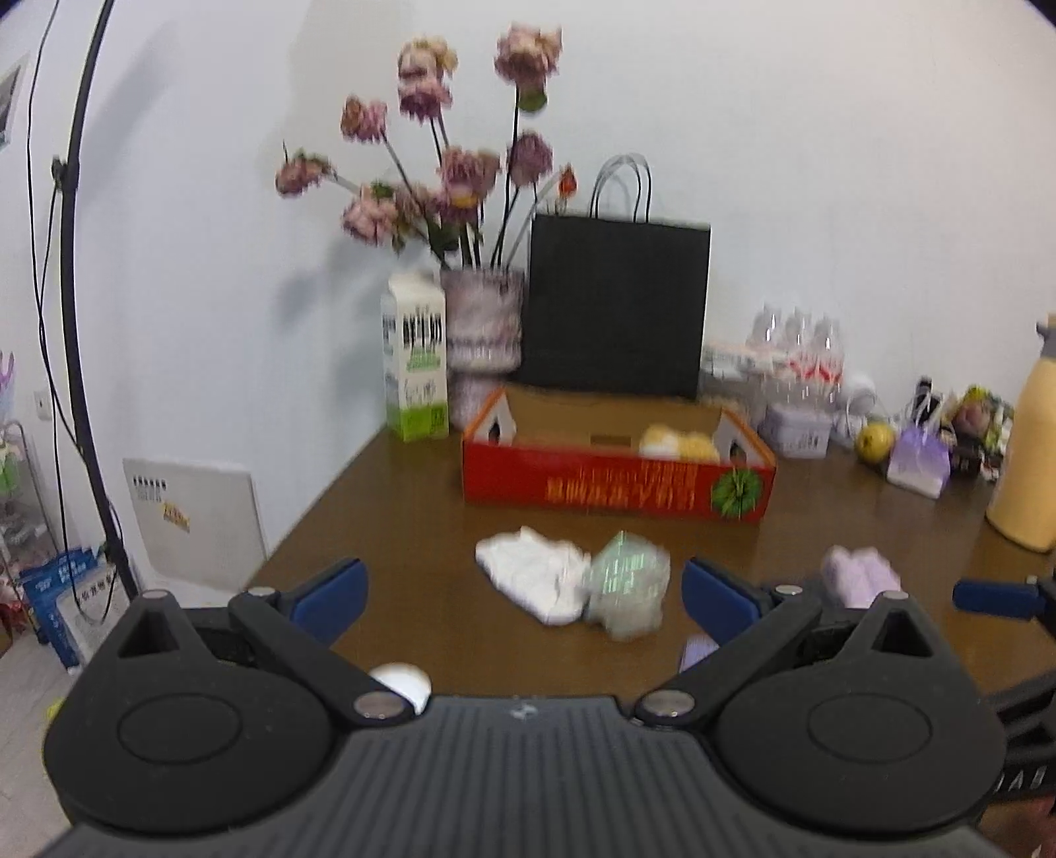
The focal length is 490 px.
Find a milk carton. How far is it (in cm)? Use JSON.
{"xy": [412, 302], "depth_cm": 62.9}
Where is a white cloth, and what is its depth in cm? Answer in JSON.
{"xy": [540, 573], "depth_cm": 38.1}
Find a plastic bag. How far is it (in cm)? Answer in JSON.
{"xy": [625, 585], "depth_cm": 31.7}
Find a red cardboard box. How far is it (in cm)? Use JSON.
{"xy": [536, 448], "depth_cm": 48.4}
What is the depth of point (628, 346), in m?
0.683
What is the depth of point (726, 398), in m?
0.720
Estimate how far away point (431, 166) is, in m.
0.711
